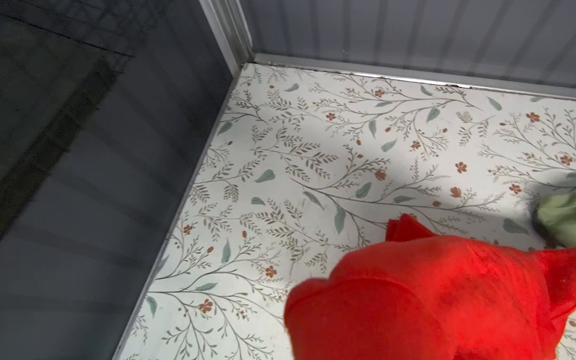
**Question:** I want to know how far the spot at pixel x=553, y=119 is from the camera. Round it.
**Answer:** 38 cm.

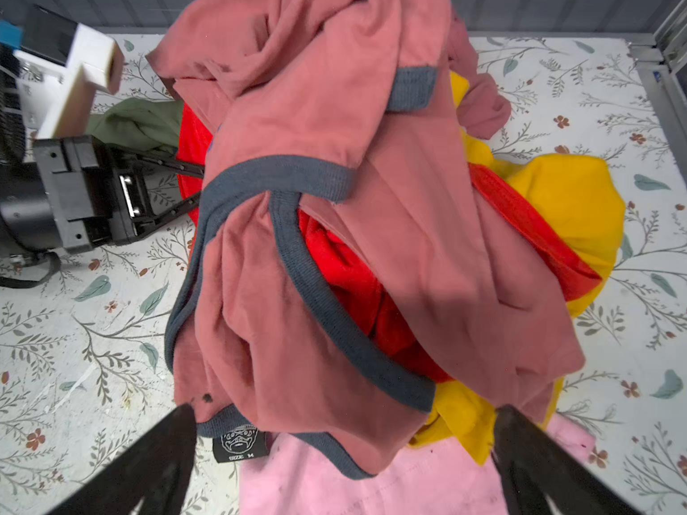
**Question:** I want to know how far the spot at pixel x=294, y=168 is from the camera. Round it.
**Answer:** 15 cm.

